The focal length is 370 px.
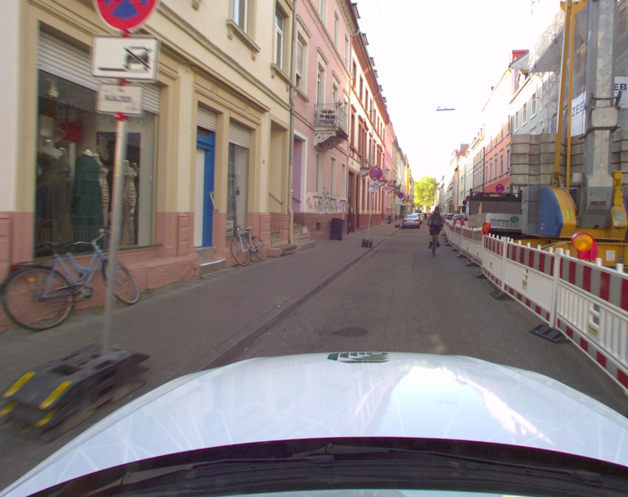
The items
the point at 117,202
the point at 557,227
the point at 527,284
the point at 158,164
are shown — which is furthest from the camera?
the point at 557,227

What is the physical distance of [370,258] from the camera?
39.6ft

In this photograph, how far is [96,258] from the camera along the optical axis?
536 cm

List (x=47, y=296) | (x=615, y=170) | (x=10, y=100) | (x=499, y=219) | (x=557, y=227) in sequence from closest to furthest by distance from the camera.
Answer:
(x=10, y=100)
(x=47, y=296)
(x=557, y=227)
(x=615, y=170)
(x=499, y=219)

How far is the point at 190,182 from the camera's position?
7.27m

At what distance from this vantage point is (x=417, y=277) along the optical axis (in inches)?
324

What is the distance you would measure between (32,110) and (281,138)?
8.07 meters

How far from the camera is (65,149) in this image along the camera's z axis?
6.17 m

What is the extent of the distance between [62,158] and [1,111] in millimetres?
1287

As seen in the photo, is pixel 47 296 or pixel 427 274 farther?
pixel 427 274

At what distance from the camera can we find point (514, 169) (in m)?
9.88

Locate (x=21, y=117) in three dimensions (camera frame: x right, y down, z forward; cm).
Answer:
(-318, -144, 433)

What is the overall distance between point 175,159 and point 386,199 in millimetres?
38925

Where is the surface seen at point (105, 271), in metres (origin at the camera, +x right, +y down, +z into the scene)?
(-2.70, 0.27, 5.26)

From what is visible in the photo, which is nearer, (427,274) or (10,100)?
(10,100)

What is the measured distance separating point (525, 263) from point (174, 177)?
6054 millimetres

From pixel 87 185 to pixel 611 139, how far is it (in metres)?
12.1

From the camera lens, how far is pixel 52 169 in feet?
17.6

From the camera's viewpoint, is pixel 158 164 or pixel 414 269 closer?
pixel 158 164

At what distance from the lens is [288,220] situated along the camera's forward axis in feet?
40.4

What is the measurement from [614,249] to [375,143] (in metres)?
25.6

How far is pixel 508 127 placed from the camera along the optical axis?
31.2 meters

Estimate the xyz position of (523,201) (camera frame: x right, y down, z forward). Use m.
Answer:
(6.18, -1.35, 10.17)
